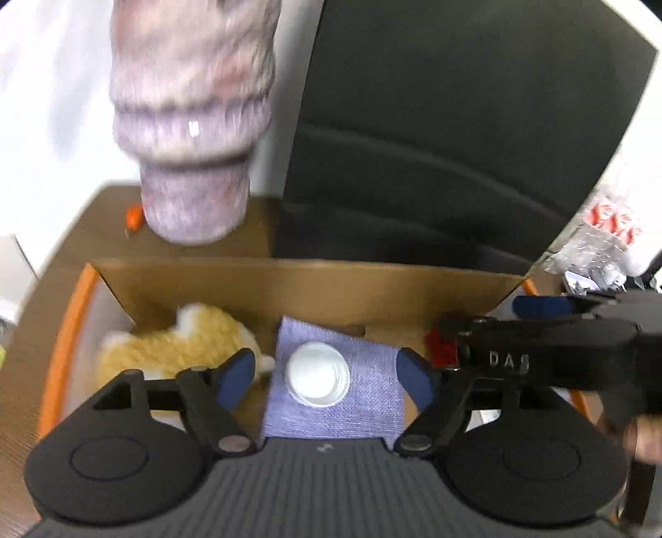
Please report the distance between the lens and the mottled purple vase at pixel (190, 123). Use a full sentence. From the look of it, the mottled purple vase at pixel (190, 123) is 17 centimeters from the camera.
What's the distance from my viewpoint to the black paper bag at pixel (455, 137)? Use a full sentence. The black paper bag at pixel (455, 137) sits 19 centimeters from the camera.
If I drew a straight line from the yellow plush toy at pixel (173, 347) to the orange-rimmed cardboard box at pixel (289, 285), how long would it be? Use a full sentence. As the crow flies, the yellow plush toy at pixel (173, 347) to the orange-rimmed cardboard box at pixel (289, 285) is 8 centimeters.
Calculate the distance from the purple cloth at pixel (364, 409) to the surface at (588, 216). Reply in plain English. Straight-line distance, the purple cloth at pixel (364, 409) to the surface at (588, 216): 37 centimeters.
